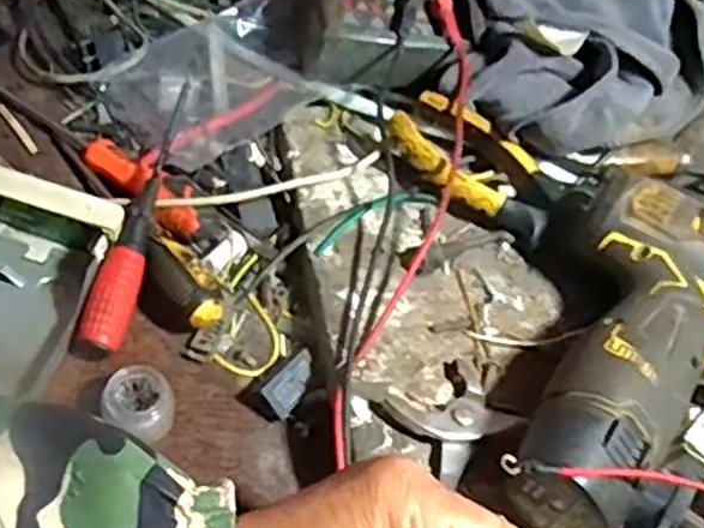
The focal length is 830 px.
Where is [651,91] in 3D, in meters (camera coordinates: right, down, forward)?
(0.173, -0.099, 0.534)

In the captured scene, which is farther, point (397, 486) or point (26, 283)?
point (26, 283)

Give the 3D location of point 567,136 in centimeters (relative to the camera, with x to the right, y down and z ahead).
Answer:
(11.2, -6.6, 47.4)

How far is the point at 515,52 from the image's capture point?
498mm

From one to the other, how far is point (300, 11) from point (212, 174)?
0.137 m

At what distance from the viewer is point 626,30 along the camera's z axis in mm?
536

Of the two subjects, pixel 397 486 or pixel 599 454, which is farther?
pixel 599 454

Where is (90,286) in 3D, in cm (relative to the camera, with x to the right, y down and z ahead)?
(-13.6, 1.2, 41.7)

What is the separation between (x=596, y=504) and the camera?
13.08 inches

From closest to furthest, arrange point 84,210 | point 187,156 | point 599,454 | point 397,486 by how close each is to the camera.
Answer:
point 397,486 → point 599,454 → point 84,210 → point 187,156

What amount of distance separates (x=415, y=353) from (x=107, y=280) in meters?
0.162

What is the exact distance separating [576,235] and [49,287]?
0.944ft

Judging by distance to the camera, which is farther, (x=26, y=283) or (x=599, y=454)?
(x=26, y=283)

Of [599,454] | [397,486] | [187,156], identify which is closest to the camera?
[397,486]

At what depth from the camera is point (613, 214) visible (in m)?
0.433

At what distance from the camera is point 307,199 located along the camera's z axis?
481 millimetres

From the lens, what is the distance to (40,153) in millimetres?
501

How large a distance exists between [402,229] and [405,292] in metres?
0.050

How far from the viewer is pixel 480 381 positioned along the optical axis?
0.413m

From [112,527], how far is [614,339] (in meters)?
0.230

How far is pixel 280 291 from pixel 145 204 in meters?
0.088

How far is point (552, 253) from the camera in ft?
1.562

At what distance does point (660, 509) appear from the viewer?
1.200 feet
